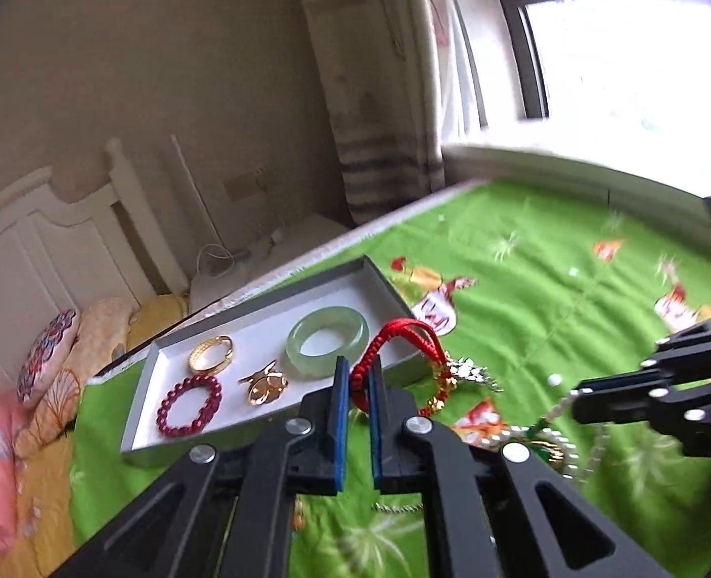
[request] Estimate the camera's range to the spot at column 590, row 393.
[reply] 11.8 cm
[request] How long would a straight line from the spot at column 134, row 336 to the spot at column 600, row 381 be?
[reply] 100.4 cm
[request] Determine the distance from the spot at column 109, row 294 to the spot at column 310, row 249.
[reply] 74.6 cm
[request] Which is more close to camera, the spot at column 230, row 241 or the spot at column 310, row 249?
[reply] the spot at column 310, row 249
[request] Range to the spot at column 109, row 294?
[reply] 84.1 cm
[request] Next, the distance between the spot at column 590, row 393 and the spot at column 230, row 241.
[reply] 109.0 cm
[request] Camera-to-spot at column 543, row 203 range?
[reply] 41.3 cm
